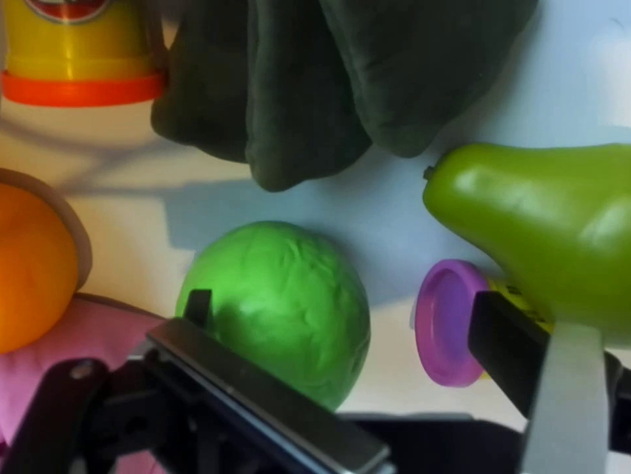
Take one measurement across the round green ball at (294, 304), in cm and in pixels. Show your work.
Actual size ≈ 6.8 cm
Edge pixels: (204, 249), (367, 348)
Size in pixels = √((367 − 204)² + (348 − 249)²) = 191 px
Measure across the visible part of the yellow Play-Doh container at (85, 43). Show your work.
Actual size ≈ 4.3 cm
Edge pixels: (7, 53), (154, 53)
Size in pixels = 154 − 7 = 147 px
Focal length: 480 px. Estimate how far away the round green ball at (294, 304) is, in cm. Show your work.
Depth = focal length × actual size ÷ size in pixels = 480 × 6.8 ÷ 191 = 17.1 cm
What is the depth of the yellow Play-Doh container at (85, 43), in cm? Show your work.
Depth = focal length × actual size ÷ size in pixels = 480 × 4.3 ÷ 147 = 14.0 cm
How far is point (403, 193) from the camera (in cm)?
19.7
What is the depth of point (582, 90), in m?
0.166
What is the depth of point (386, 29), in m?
0.131
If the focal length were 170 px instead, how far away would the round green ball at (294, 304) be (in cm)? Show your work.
Depth = focal length × actual size ÷ size in pixels = 170 × 6.8 ÷ 191 = 6.1 cm
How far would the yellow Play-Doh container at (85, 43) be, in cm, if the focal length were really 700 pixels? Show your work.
Depth = focal length × actual size ÷ size in pixels = 700 × 4.3 ÷ 147 = 20.5 cm
